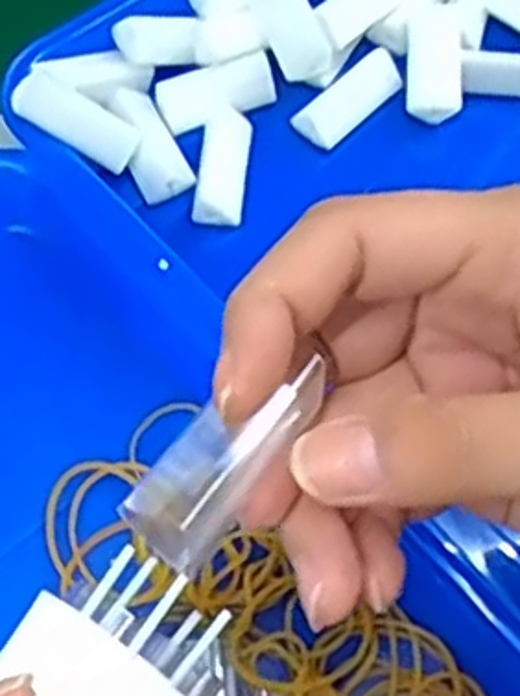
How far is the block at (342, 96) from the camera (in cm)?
42.4
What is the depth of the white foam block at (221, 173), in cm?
41.0
